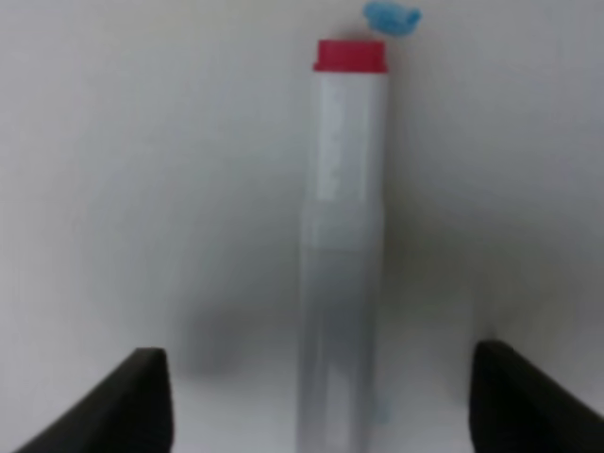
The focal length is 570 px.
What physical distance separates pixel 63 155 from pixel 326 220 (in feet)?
0.198

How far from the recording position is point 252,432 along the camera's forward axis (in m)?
0.143

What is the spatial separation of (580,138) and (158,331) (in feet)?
0.338

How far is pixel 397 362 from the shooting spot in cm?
13.5

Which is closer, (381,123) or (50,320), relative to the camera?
(381,123)

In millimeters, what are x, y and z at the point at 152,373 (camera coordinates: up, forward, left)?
(-27, 107, 28)

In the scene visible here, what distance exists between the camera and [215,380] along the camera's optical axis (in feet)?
0.460

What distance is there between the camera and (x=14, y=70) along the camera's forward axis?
0.123 meters

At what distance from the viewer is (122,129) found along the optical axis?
125 millimetres

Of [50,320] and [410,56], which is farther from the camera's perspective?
[50,320]

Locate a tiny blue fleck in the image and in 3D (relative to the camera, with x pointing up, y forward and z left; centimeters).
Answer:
(392, 15), at (4.3, 11.4, -1.8)

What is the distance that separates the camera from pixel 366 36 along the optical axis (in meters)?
0.115

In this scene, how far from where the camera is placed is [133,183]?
0.419ft

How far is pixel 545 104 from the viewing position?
0.378 ft

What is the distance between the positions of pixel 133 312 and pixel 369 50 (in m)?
0.081

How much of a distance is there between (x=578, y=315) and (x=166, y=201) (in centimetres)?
9.5

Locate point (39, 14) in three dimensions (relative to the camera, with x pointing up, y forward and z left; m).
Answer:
(0.045, 0.119, 0.054)
